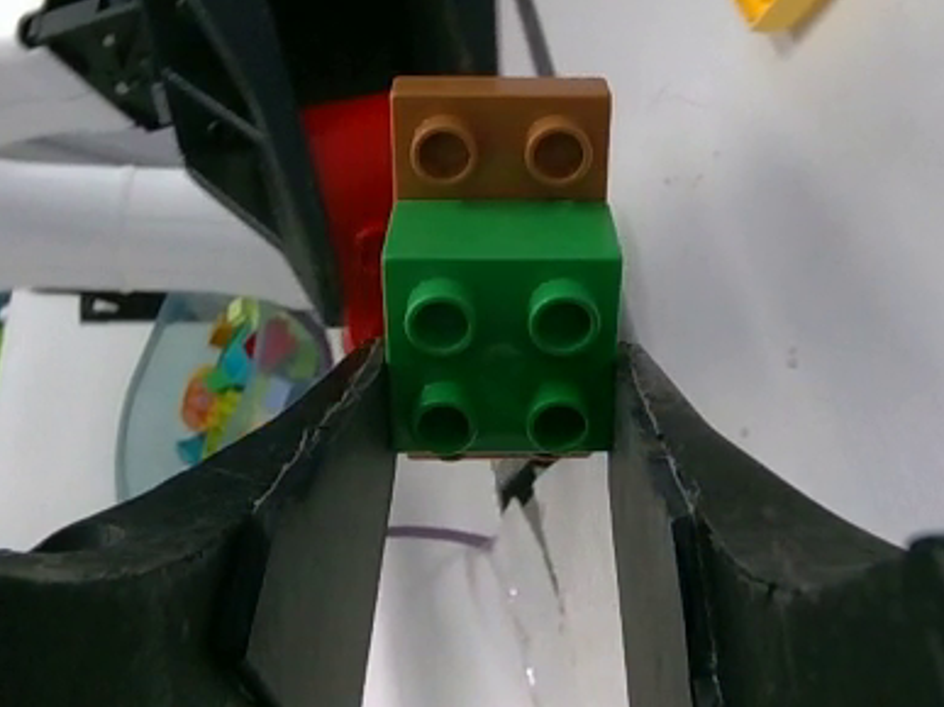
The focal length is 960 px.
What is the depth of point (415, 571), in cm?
63.9
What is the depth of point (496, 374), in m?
0.134
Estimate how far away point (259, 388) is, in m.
0.811
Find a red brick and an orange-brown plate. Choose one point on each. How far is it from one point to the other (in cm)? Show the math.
Red brick: at (342, 213), depth ≈ 17.8 cm
Orange-brown plate: at (501, 137), depth ≈ 14.1 cm
Gap in the image plane ≈ 3.3 cm
Depth gap = 17.8 − 14.1 = 3.7 cm
Distance = √(gap in the image plane² + depth gap²) = √(3.3² + 3.7²) = 5.0 cm
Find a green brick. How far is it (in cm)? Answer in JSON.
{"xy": [501, 320], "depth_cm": 13.1}
